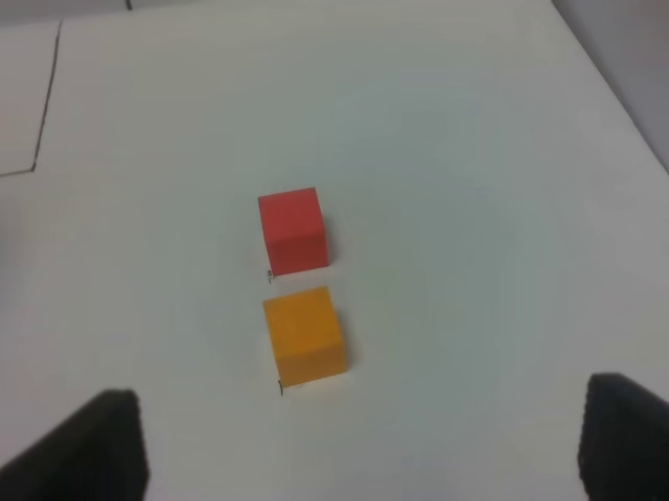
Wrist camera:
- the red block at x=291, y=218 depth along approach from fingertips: 300 mm
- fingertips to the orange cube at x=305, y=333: 254 mm
